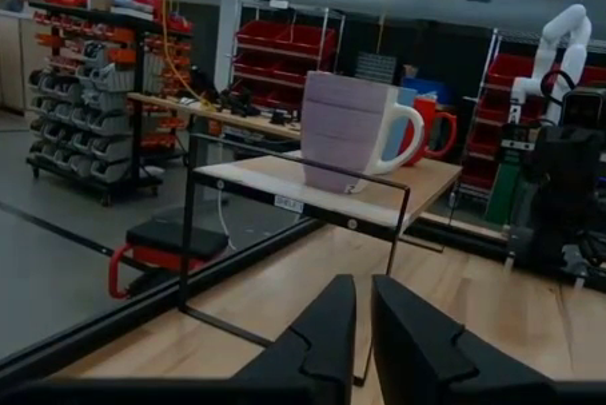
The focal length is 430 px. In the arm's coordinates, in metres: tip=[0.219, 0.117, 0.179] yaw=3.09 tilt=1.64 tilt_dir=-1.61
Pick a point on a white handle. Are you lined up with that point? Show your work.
White handle: pixel (401, 111)
Going straight down, the gripper lands: below the image
Offset right in the image: about 0.043 m
Offset up in the image: about 0.297 m
Image right, in the arm's axes = (cos(yaw), sin(yaw)) = (cos(3.09), sin(3.09)) = (-0.999, 0.052)
Image up, in the arm's axes = (-sin(yaw), cos(yaw)) = (-0.052, -0.999)
Move = offset right * image right + offset up * image up = 0.043 * (-0.999, 0.052) + 0.297 * (-0.052, -0.999) = (-0.058, -0.294) m
Target = tip + move = (0.219, 0.117) + (-0.058, -0.294) = (0.161, -0.177) m
Length of the move = sqrt((-0.058)^2 + (-0.294)^2) = 0.300 m
Lined up (within 0.02 m)? 0.300 >= 0.02, so no
